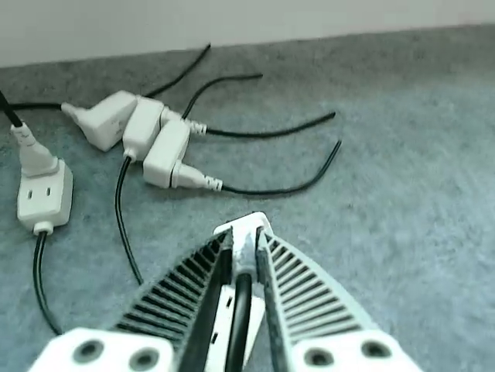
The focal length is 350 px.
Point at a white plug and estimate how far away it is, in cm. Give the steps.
Position in the image: (141, 131)
Endpoints: (128, 124), (156, 135)
Size in the image = √((156 - 128)² + (135 - 124)²) = 30 px
Physical size ≈ 2.3 cm
Distance = focal length · physical size / size in the image = 350 · 2.3 / 30 = 26.8 cm
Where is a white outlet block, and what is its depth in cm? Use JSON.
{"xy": [217, 352], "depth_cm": 20.1}
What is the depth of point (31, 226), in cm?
23.1
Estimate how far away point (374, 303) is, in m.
0.239
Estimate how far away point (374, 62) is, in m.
0.429
